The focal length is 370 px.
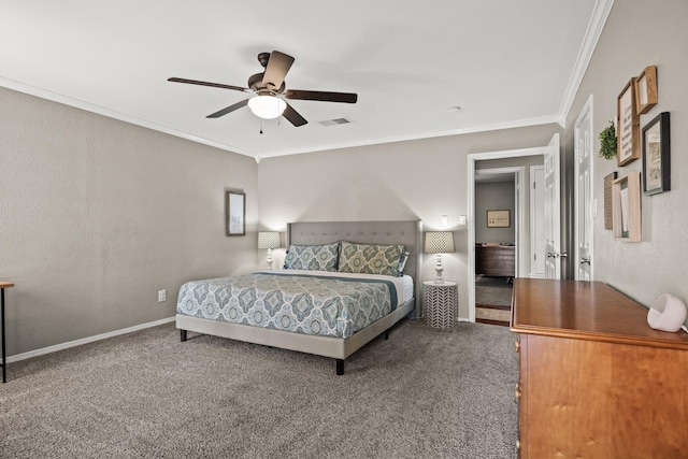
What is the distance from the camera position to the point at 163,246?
4531 mm

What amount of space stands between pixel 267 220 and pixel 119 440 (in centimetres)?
420

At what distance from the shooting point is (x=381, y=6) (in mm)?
2172

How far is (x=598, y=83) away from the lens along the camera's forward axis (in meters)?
2.41

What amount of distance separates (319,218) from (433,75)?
2.96 m

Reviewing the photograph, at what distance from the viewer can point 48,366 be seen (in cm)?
313

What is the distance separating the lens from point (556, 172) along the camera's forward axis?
3305mm

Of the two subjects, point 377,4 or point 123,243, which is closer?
point 377,4

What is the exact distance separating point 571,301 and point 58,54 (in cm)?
366

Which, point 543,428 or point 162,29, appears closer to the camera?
point 543,428

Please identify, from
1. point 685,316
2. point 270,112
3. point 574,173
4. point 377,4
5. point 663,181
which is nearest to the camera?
point 685,316

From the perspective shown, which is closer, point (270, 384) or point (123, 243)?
point (270, 384)

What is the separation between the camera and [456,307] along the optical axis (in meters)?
4.34

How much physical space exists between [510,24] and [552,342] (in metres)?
2.10

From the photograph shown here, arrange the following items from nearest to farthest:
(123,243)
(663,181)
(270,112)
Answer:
(663,181)
(270,112)
(123,243)

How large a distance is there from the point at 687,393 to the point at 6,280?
444cm

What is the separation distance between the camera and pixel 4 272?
319cm

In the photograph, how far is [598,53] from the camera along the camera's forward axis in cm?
239

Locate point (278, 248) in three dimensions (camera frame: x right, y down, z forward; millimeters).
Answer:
(-1043, 310, 5914)

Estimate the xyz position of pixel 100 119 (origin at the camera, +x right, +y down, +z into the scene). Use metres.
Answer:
(-2.57, -1.16, 3.89)

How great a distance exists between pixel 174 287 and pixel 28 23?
311 centimetres

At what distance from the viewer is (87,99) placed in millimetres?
3633

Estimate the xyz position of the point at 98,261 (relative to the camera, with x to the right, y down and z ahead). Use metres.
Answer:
(-2.57, 0.34, 3.86)
